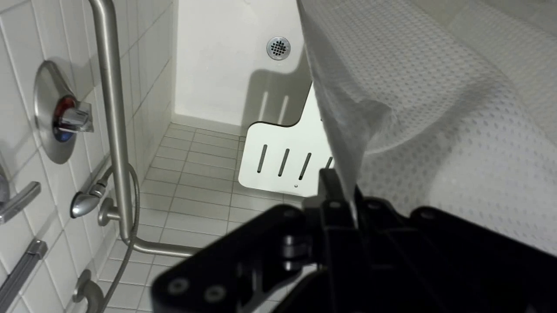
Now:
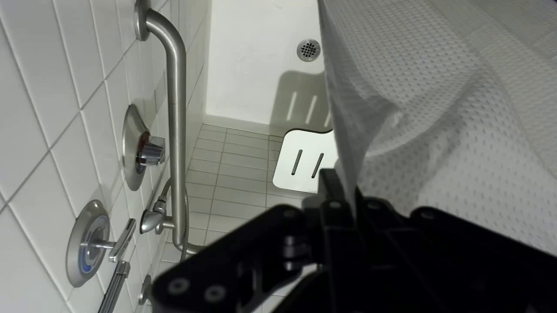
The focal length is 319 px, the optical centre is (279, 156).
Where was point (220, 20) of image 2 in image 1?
[187, 14]
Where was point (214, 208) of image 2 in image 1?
[174, 206]
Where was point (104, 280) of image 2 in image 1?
[8, 259]
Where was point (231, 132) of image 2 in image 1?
[200, 132]
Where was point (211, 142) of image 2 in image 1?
[178, 141]
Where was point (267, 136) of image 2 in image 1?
[237, 137]
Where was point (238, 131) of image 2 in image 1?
[208, 131]
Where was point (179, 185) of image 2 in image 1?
[121, 169]
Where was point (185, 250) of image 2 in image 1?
[132, 245]
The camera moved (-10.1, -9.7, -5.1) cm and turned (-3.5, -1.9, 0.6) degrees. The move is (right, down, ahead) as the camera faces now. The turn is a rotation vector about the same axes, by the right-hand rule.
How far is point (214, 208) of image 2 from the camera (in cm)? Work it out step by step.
Match in image 1: (174, 206)
Lens distortion: small
Corrected for the turn = (174, 206) rotated by (3.5, 1.9, -0.6) degrees = (187, 187)
Parallax in x = 187 - 214 = -27 px
Pixels from centre = 187 - 279 = -92 px
Depth = (focal length · move right - pixels from centre · move ahead) / parallax = (319 · (-10.1) - (-92) · (-5.1)) / (-27) = (-3221.9 - 469.2) / (-27) = -3691.1 / (-27) = 136.7 cm
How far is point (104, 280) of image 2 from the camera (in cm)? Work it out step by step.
Match in image 1: (8, 259)
Lens distortion: small
Corrected for the turn = (8, 259) rotated by (3.5, 1.9, -0.6) degrees = (31, 238)
Parallax in x = 31 - 104 = -73 px
Pixels from centre = 31 - 279 = -248 px
Depth = (focal length · move right - pixels from centre · move ahead) / parallax = (319 · (-10.1) - (-248) · (-5.1)) / (-73) = (-3221.9 - 1264.8) / (-73) = -4486.7 / (-73) = 61.5 cm
